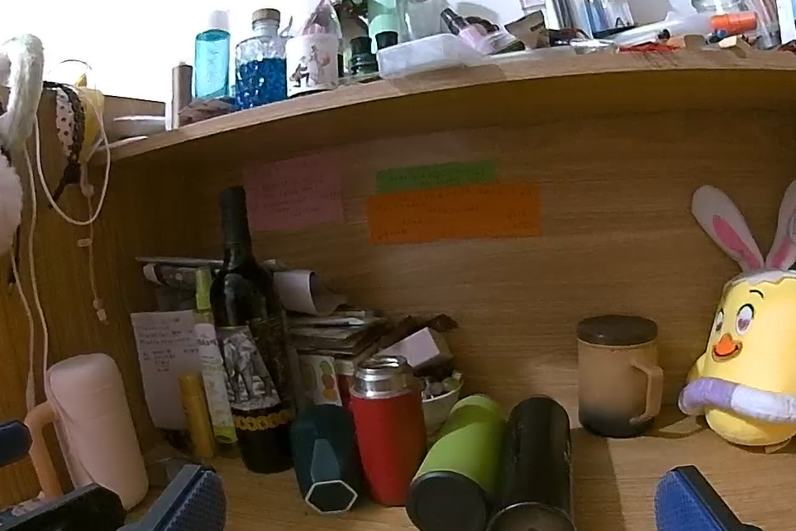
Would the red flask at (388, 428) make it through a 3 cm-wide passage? no
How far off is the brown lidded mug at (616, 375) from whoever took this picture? 49.7 cm
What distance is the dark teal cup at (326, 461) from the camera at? 42.7 cm
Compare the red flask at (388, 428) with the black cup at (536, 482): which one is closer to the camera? the black cup
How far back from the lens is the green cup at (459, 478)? 36.4 cm
